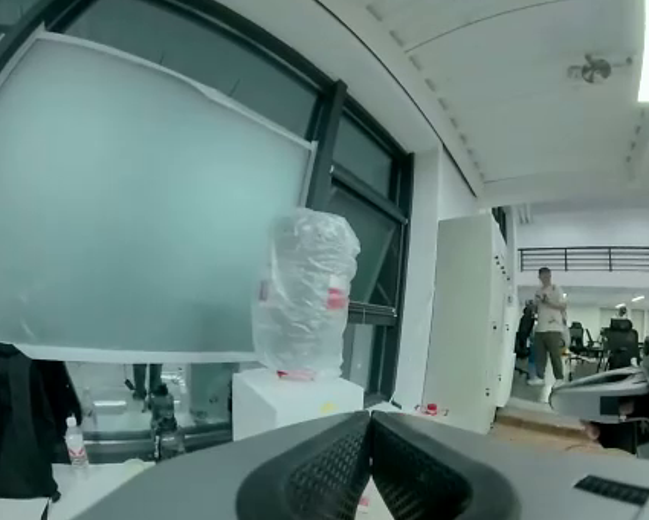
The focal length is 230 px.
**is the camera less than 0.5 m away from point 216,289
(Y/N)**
N.

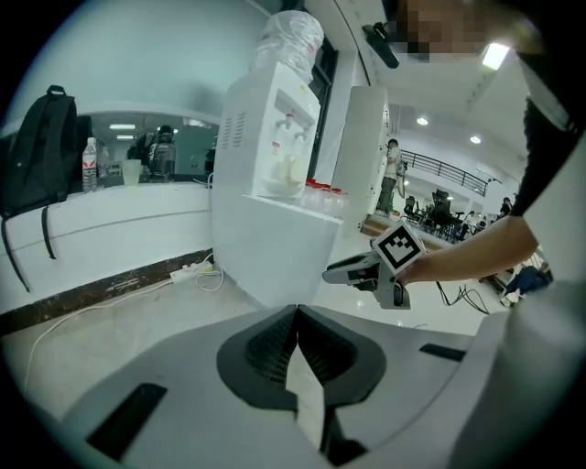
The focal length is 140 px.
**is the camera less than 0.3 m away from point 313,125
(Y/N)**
N.

